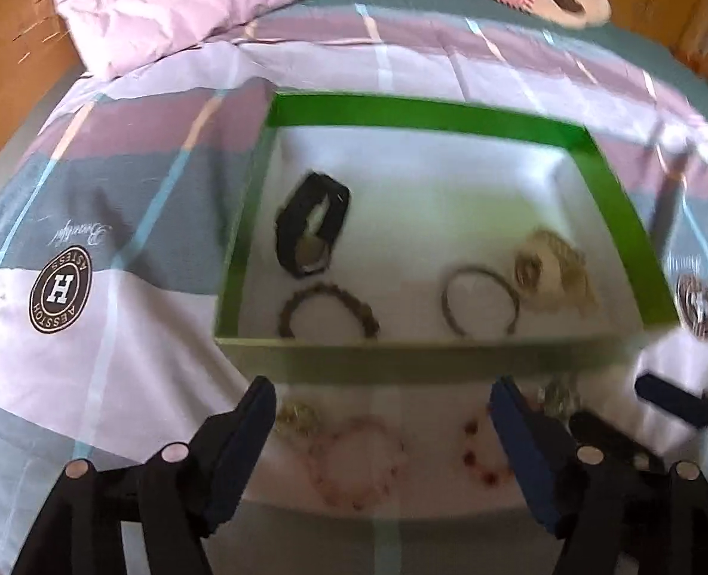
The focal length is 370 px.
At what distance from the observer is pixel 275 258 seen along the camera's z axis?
263 mm

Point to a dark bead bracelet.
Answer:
[327,316]

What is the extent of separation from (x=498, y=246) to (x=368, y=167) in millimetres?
131

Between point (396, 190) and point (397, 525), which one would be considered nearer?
point (397, 525)

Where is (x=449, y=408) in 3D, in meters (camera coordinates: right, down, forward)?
(0.058, 0.075, 0.213)

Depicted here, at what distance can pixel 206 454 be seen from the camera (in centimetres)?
7.6

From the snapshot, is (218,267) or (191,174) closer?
(218,267)

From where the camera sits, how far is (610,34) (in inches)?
28.76

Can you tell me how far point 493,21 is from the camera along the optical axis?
560 mm

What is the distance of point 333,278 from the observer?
257mm

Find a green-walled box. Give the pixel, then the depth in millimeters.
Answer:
[429, 112], 268 millimeters

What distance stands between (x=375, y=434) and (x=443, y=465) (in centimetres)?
4.5

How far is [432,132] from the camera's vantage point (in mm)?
286

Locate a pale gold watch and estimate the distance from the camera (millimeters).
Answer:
(551, 267), 221 millimeters

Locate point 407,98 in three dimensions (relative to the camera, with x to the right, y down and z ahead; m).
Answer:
(0.040, -0.148, 0.259)

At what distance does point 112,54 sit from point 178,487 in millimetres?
596

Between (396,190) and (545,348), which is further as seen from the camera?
(396,190)

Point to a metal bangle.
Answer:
[480, 306]

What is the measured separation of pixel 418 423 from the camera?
20.9cm

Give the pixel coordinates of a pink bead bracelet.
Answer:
[356,461]

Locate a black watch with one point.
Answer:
[313, 231]

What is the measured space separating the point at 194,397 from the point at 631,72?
0.926 meters

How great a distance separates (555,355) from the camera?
0.599 feet
